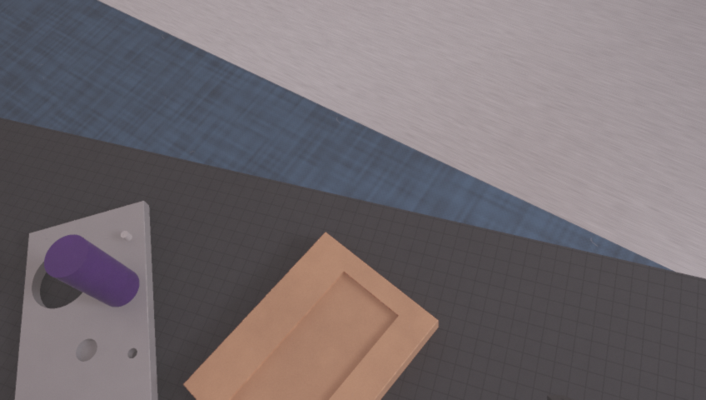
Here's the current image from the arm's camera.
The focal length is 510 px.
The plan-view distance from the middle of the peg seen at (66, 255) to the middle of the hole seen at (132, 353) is 50 millimetres.
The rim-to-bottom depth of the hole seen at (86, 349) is 5 millimetres.
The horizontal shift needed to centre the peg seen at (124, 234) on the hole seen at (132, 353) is 88 millimetres.
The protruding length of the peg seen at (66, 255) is 62 millimetres.
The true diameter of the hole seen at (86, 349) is 15 millimetres.
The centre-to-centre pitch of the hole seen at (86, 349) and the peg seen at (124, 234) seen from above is 83 millimetres.
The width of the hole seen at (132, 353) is 7 millimetres.
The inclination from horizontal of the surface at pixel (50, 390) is 0 deg.
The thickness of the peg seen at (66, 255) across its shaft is 28 millimetres.
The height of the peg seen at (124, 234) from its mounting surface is 6 millimetres.
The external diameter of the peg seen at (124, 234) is 6 millimetres.
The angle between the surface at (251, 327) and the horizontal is 0 deg.
